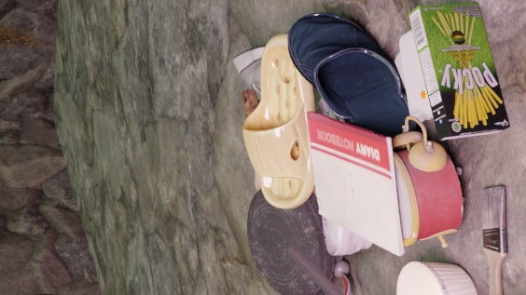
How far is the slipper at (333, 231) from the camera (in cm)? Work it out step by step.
Opposite edges: (319, 99), (358, 252)
Real span parallel to the image plane ~ 22.8 cm
Span in the image = sqrt((358 - 319)**2 + (252 - 99)**2) = 158 px
Focal length ~ 860 px
Depth = focal length * real span / span in the image = 860 * 22.8 / 158 = 124.1 cm
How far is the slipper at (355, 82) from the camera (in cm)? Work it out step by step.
Opposite edges: (305, 15), (397, 134)
Real span parallel to the image plane ~ 19.8 cm
Span in the image = sqrt((397 - 305)**2 + (134 - 15)**2) = 150 px
Depth = focal length * real span / span in the image = 860 * 19.8 / 150 = 113.5 cm
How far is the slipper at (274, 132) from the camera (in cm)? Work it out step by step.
Opposite edges: (280, 34), (278, 208)
Real span parallel to the image plane ~ 25.2 cm
Span in the image = sqrt((280 - 278)**2 + (208 - 34)**2) = 174 px
Depth = focal length * real span / span in the image = 860 * 25.2 / 174 = 124.6 cm
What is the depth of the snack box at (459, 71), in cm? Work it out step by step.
Opposite edges: (443, 4), (474, 136)
Real span parallel to the image plane ~ 15.1 cm
Span in the image = sqrt((474 - 443)**2 + (136 - 4)**2) = 136 px
Depth = focal length * real span / span in the image = 860 * 15.1 / 136 = 95.5 cm
